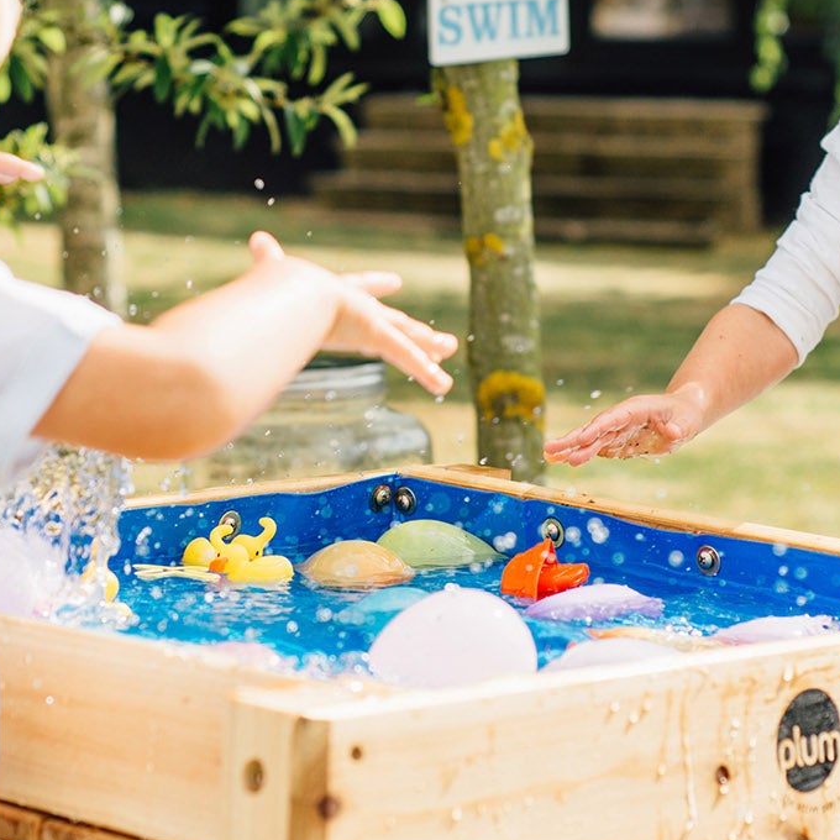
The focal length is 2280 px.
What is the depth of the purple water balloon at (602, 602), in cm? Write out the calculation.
Opposite edges: (525, 612), (662, 602)
True size ~ 11.8 cm
Apparent size = sqrt((662 - 525)**2 + (612 - 602)**2) = 137 px
Depth = focal length * true size / apparent size = 2280 * 11.8 / 137 = 196.4 cm
